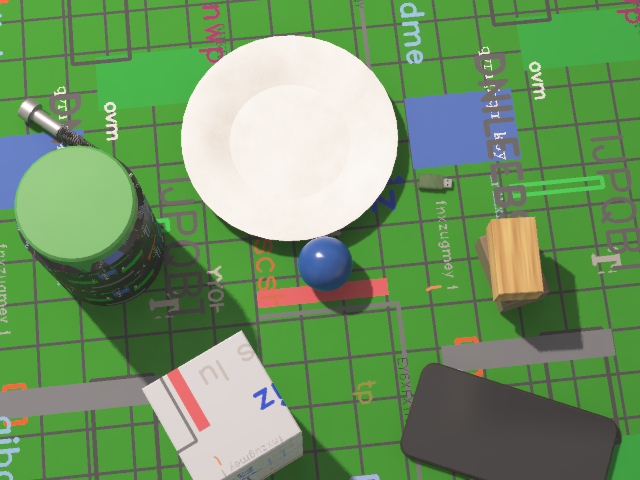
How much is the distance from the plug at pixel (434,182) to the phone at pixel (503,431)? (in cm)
approximately 20.5 cm
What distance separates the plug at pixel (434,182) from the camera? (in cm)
approximately 95.1 cm
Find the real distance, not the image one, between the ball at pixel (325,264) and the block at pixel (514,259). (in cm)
approximately 14.2 cm
